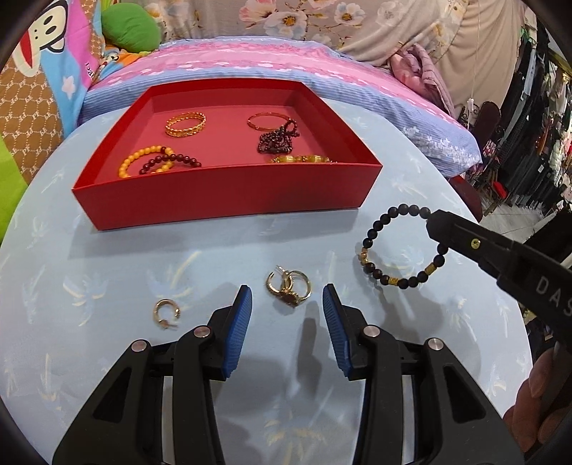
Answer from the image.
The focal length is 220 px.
What's the z-distance of point (208, 152) from the camera?

The camera is 0.216 metres from point (208, 152).

Which one is closer up, point (226, 373) or point (269, 332)?

Point (226, 373) is the nearer one.

Estimate the extra distance from the camera to point (246, 166) compared with point (148, 358).

Looks like 0.071 metres.

